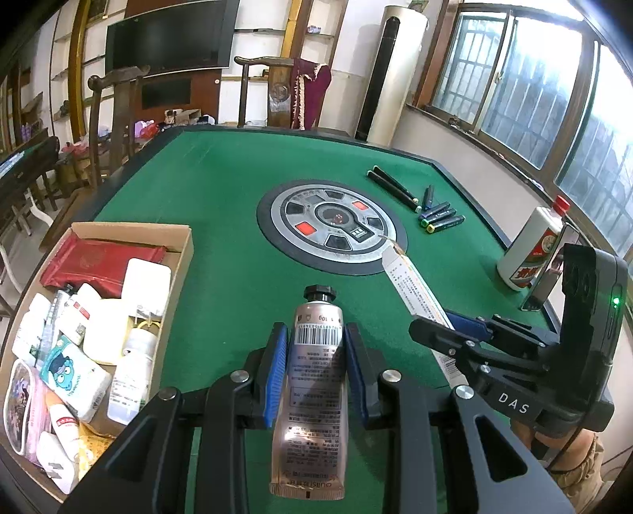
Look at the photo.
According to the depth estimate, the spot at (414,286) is 17.0 centimeters from the camera.
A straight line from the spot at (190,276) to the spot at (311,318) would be 18.4 centimeters long.
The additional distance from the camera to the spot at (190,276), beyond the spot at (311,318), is 12.6 centimeters.
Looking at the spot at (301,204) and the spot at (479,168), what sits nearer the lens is the spot at (301,204).
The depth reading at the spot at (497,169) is 101.5 centimeters.
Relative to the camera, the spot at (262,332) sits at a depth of 21.4 centimeters.
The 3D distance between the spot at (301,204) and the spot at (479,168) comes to 137.4 centimeters.
